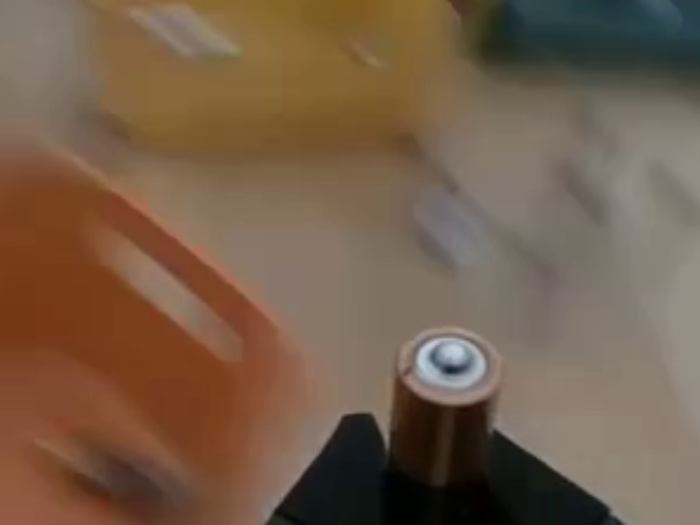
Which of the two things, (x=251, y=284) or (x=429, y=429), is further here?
(x=251, y=284)

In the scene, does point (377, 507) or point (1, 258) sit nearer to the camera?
point (377, 507)

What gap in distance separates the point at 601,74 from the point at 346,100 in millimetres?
189

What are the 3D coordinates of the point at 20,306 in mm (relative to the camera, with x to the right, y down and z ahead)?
(-106, 14, 245)

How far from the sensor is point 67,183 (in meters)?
0.219

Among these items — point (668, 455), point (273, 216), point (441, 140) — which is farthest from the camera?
point (441, 140)

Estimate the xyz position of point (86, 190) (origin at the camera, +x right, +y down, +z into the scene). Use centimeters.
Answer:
(-7.4, -2.0, 21.7)

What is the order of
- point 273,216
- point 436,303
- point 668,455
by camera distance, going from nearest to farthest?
point 668,455, point 436,303, point 273,216

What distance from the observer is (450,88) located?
46.0 centimetres

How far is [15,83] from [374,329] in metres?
0.253

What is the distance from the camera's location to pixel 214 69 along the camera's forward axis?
1.201ft

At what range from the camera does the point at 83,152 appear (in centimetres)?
37.0

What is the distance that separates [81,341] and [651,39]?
1.312 feet

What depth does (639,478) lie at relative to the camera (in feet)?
0.819

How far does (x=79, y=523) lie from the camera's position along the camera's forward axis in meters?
0.210

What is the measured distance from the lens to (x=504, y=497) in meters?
0.079

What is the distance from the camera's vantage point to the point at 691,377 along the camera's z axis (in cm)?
29.0

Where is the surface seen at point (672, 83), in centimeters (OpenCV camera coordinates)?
(20.4, -11.2, 49.6)

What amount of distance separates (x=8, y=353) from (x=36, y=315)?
0.059 ft

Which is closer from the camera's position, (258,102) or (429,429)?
(429,429)

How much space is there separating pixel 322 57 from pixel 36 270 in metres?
0.194

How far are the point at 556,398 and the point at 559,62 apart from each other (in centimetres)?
28.7

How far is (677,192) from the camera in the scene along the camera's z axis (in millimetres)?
393
